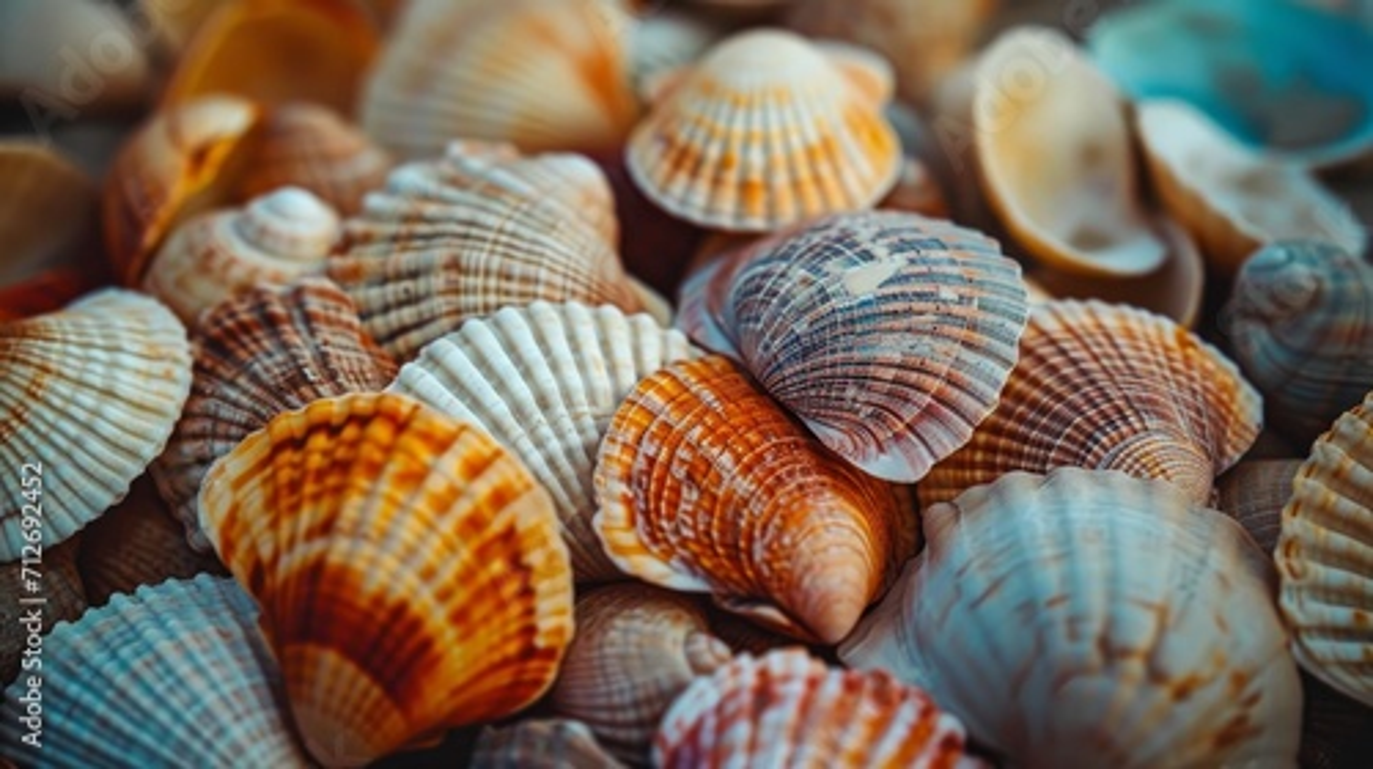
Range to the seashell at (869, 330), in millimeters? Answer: 215 millimeters
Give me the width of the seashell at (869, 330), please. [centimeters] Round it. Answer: 4 centimeters
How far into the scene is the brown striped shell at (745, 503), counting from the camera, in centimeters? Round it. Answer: 21 centimeters
